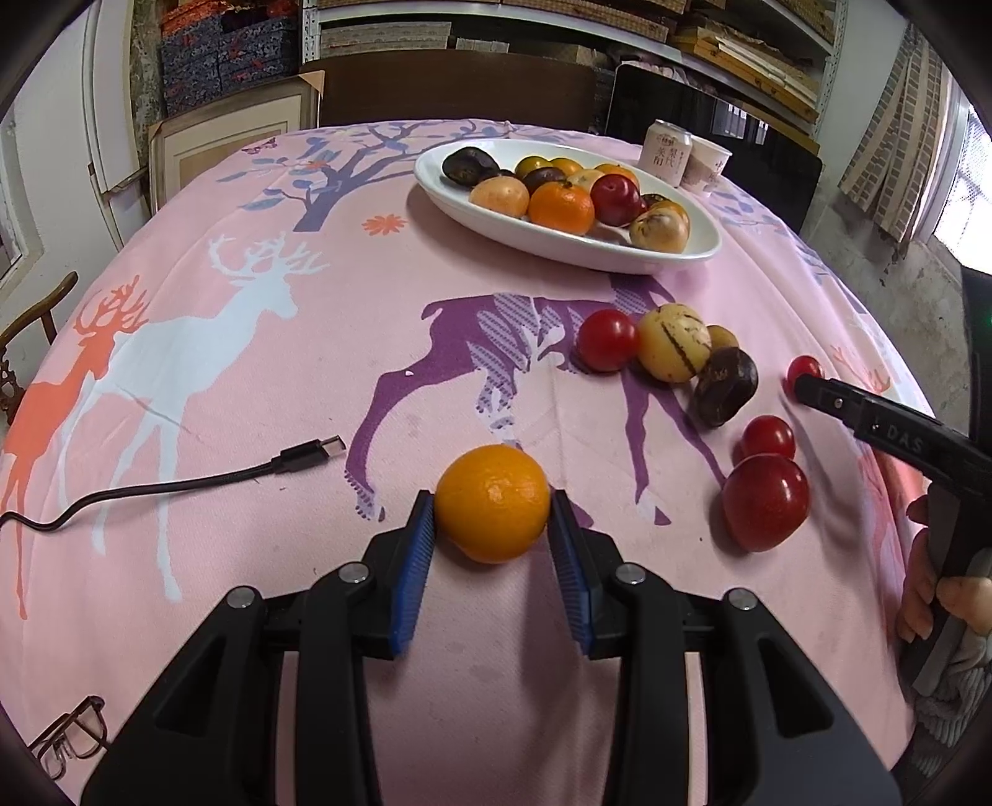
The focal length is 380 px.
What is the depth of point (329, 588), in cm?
6.9
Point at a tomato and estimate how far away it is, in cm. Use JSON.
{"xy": [805, 369], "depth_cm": 17.9}
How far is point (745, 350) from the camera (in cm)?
21.3
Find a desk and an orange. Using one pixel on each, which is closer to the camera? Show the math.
Desk: at (261, 385), depth ~ 15.2 cm
Orange: at (491, 503), depth ~ 10.2 cm
Depths: 10.2 < 15.2
Closer: orange
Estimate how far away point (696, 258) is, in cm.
20.4
